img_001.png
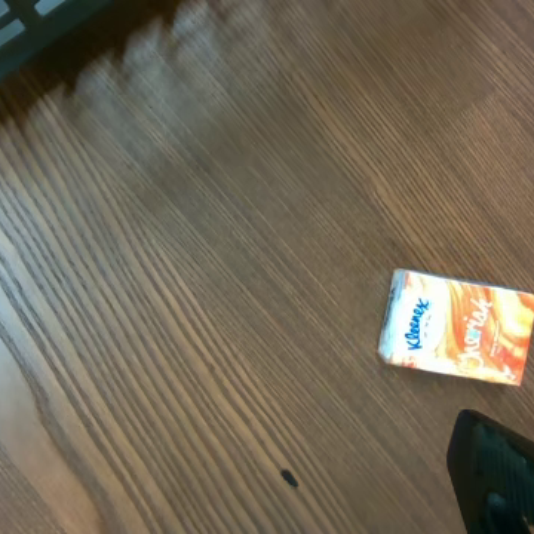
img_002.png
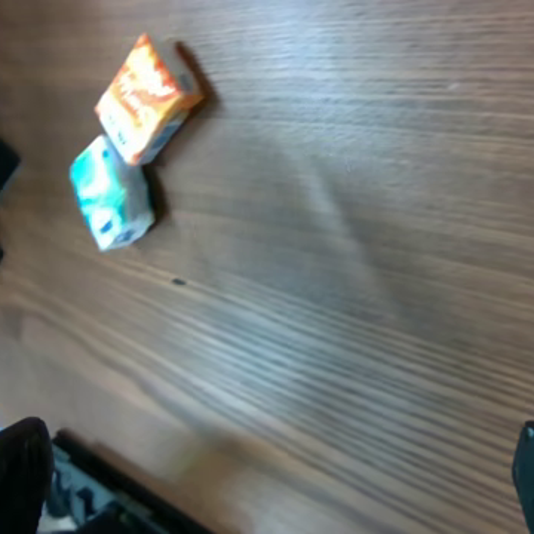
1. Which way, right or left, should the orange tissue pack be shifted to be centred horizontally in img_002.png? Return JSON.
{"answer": "right"}
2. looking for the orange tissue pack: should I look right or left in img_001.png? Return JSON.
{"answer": "right"}
